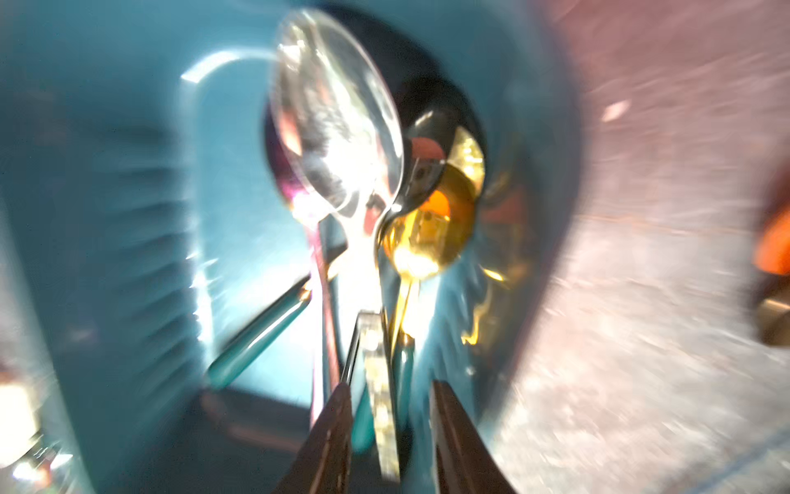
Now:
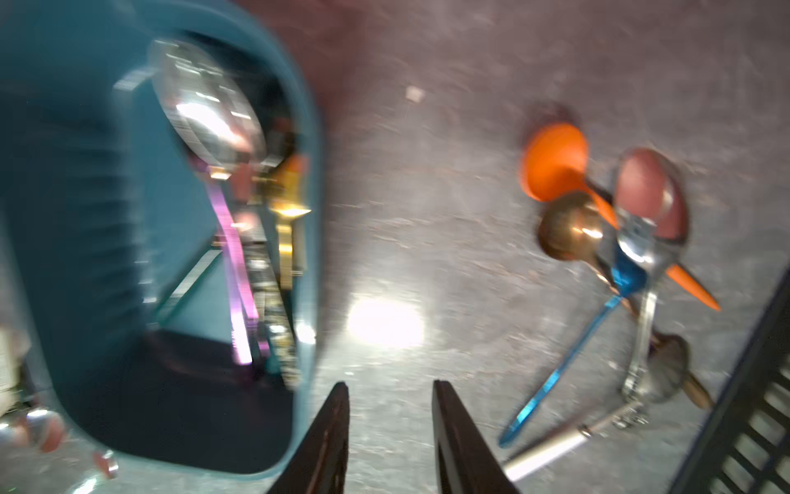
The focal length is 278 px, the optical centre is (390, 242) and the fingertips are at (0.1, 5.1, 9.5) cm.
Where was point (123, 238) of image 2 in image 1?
[177, 281]
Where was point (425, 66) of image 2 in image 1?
[643, 74]
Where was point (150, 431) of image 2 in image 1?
out of view
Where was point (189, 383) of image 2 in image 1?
[256, 454]
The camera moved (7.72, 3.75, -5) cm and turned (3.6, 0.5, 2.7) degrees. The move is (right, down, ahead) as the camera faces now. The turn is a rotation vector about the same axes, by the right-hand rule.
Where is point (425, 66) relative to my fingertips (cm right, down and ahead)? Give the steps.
Match in image 1: (643, 74)
Lens distortion: small
Corrected for the turn = (643, 74) rotated by (-3.6, -0.5, -2.7) degrees = (622, 87)
Disparity in x = 622 - 425 = 197 px
Pixels from centre = 622 - 390 = 232 px
Depth = (focal length * move right - pixels from centre * move ahead) / disparity = (278 * 7.72 - 232 * (-5)) / 197 = (2146.16 - (-1160)) / 197 = 3306.16 / 197 = 16.8 cm
Right of the camera ~ 2.1 cm
Down from the camera ~ -9.9 cm
Offset = (right, down, depth) - fingertips = (2.1, -9.9, 16.8) - (0.1, 5.1, 9.5) = (2.0, -15.0, 7.3) cm
Between the fingers? no
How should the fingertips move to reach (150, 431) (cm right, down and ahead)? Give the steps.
Match in image 1: out of view, so can't triangulate
Estimated depth ~ 19.0 cm
Right of the camera ~ -16.5 cm
Down from the camera ~ 12.1 cm
Offset = (right, down, depth) - fingertips = (-16.5, 12.1, 19.0) - (0.1, 5.1, 9.5) = (-16.6, 7.0, 9.5) cm
Between the fingers? no
